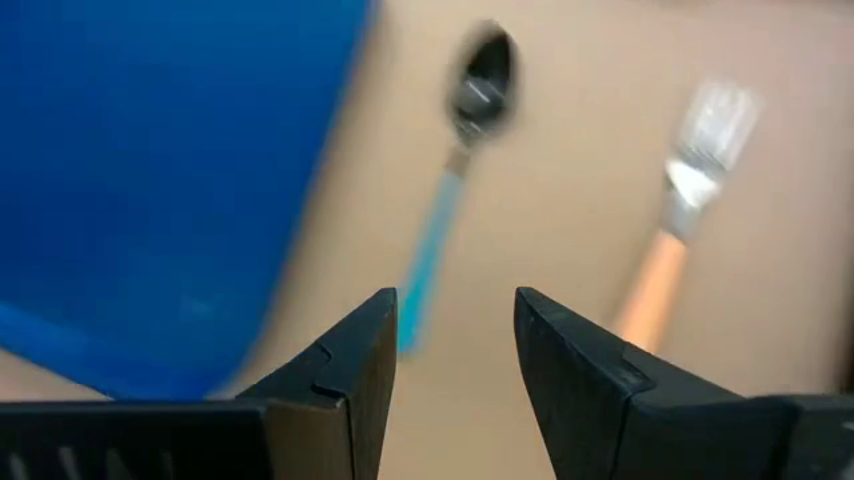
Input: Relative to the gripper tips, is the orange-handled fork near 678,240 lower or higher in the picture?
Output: higher
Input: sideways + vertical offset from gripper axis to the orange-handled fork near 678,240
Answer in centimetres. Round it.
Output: right by 15 centimeters / down by 4 centimeters
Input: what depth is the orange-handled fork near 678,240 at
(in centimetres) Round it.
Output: 27 centimeters
